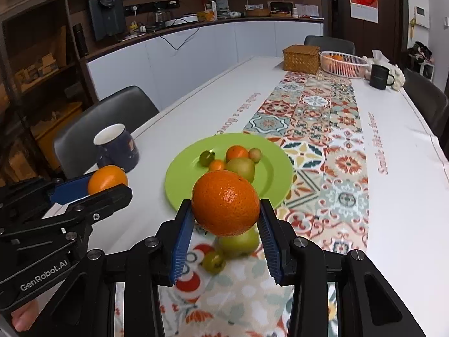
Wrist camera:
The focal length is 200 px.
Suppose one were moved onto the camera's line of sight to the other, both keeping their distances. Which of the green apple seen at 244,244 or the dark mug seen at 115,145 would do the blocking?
the green apple
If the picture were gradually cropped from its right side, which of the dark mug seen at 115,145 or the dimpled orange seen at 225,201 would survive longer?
the dark mug
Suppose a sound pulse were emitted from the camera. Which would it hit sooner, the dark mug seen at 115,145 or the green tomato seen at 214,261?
the green tomato
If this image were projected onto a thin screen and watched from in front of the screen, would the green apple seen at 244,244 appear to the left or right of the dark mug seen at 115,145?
right
